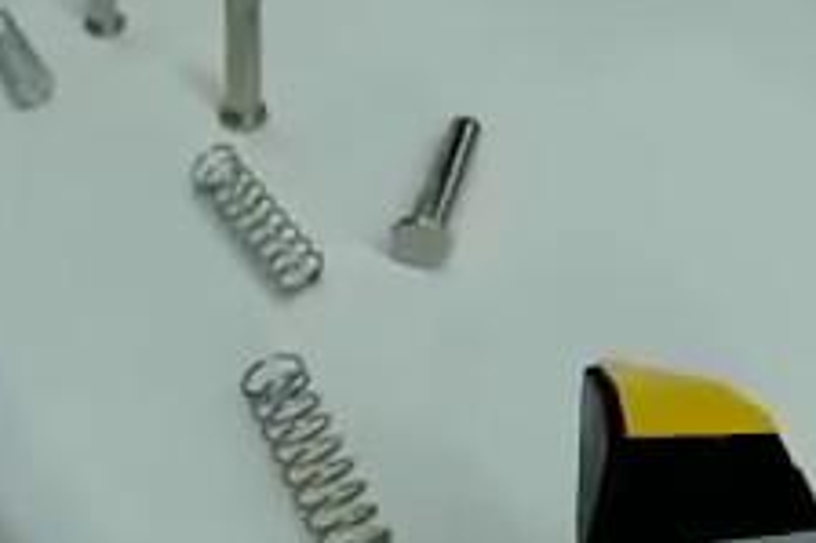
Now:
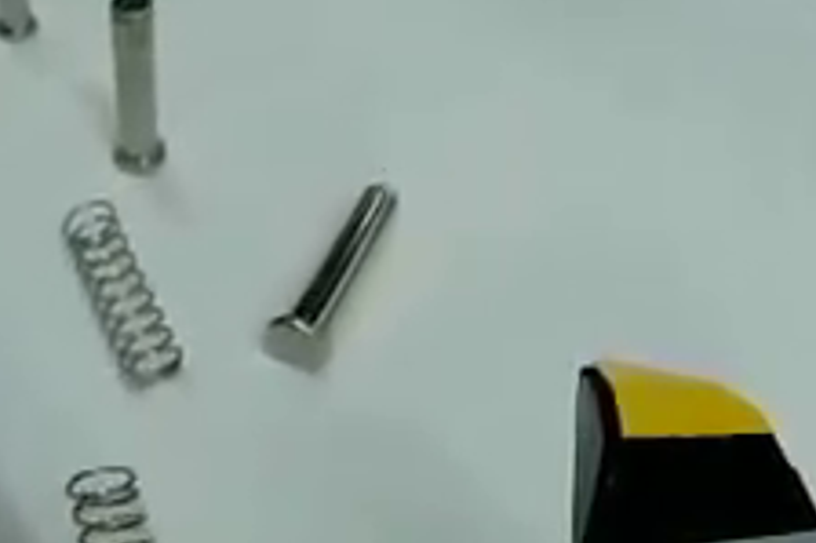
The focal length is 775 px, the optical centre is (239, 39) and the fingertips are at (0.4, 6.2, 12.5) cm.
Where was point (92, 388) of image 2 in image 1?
[241, 303]
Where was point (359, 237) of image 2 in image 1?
[456, 154]
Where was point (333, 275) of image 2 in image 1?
[441, 180]
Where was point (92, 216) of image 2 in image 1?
[219, 160]
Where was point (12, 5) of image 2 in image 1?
[102, 4]
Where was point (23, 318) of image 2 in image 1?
[153, 261]
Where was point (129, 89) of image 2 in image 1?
[238, 54]
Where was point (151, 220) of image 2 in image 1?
[268, 162]
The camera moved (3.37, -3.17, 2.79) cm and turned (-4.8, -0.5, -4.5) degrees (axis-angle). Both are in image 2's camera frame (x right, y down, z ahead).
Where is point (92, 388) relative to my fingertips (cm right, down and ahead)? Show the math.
In image 1: (241, 303)
Lens distortion: too large to triangulate
Estimated depth: about 17.0 cm
Right of the camera: about -3.5 cm
Down from the camera: about 8.4 cm
Offset = (right, down, depth) - fingertips = (-3.5, 8.4, 17.0) - (0.4, 6.2, 12.5) = (-3.9, 2.2, 4.5) cm
Between the fingers? no
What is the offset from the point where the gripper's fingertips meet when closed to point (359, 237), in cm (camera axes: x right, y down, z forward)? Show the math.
In image 1: (456, 154)
Lens distortion: small
Corrected for the turn = (456, 154) rotated by (4.8, 0.5, 4.5) degrees = (454, 105)
Parallax in y = 105 - 237 = -132 px
Pixels from centre = 105 - 39 = 66 px
Depth = (focal length * move down - pixels from centre * move ahead) / parallax = (775 * (-3.17) - 66 * 2.79) / (-132) = (-2456.75 - 184.14) / (-132) = -2640.89 / (-132) = 20.0 cm
Right of the camera: about 3.2 cm
Down from the camera: about 5.3 cm
Offset = (right, down, depth) - fingertips = (3.2, 5.3, 20.0) - (0.4, 6.2, 12.5) = (2.8, -0.9, 7.5) cm
Between the fingers? no
